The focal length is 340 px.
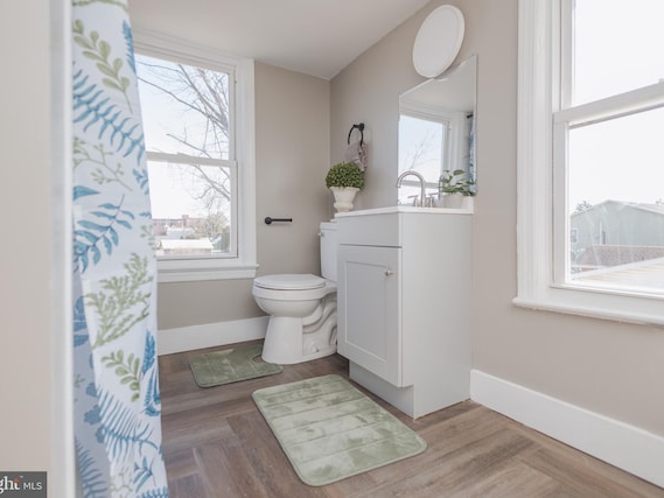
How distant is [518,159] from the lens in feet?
4.61

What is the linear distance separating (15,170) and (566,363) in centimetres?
161

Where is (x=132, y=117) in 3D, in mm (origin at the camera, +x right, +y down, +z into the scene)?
(-308, -204, 532)

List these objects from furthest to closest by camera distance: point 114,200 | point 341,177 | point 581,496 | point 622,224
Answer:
point 341,177
point 622,224
point 581,496
point 114,200

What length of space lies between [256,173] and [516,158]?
1.78 m

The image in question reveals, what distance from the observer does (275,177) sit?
264 cm

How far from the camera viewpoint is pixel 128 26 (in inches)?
21.0

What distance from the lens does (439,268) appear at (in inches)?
59.9

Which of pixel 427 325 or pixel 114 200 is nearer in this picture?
pixel 114 200

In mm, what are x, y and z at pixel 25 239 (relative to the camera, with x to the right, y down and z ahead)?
(-330, -10, 373)

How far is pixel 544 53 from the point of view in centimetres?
135

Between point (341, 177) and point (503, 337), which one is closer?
point (503, 337)

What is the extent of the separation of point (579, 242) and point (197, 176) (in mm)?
2298

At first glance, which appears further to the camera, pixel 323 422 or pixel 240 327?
pixel 240 327

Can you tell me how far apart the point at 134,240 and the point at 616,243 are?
1507 millimetres

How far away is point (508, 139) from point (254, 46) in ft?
5.92

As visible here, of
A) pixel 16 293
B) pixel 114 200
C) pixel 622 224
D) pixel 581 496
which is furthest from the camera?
pixel 622 224

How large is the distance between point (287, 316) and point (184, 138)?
57.4 inches

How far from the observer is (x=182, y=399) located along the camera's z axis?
1.66 meters

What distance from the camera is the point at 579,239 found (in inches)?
51.6

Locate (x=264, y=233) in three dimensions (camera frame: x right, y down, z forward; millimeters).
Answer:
(-516, -116, 2612)

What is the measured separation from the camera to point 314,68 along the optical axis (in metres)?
2.63

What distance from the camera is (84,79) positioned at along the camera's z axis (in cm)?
48
